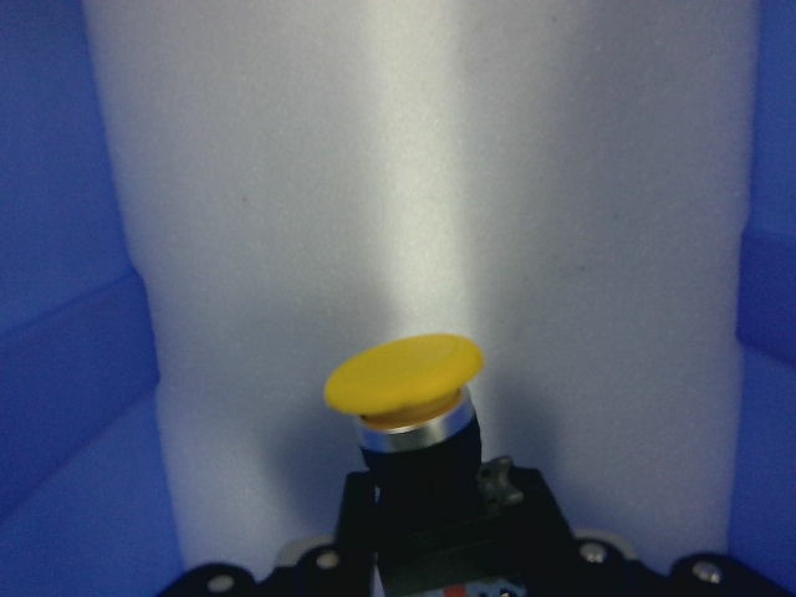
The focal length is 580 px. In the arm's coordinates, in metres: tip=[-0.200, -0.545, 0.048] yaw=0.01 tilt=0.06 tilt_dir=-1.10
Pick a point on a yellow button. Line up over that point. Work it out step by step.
Yellow button: at (403, 374)
Going straight down, the gripper lands at: (443, 506)
Error right in the image ≈ -0.010 m
Error up in the image ≈ 0.040 m
Image right, in the arm's axes = (cos(yaw), sin(yaw)) = (cos(0.01), sin(0.01)) = (1.000, 0.010)
Image up, in the arm's axes = (-sin(yaw), cos(yaw)) = (-0.010, 1.000)
Move = error right * image right + error up * image up = -0.010 * (1.000, 0.010) + 0.040 * (-0.010, 1.000) = (-0.010, 0.040) m
New position = tip + move = (-0.200, -0.545) + (-0.010, 0.040) = (-0.210, -0.505) m
Distance to move = sqrt((-0.010)^2 + 0.040^2) = 0.041 m
Already lined up (within 0.02 m)? 0.041 >= 0.02, so no
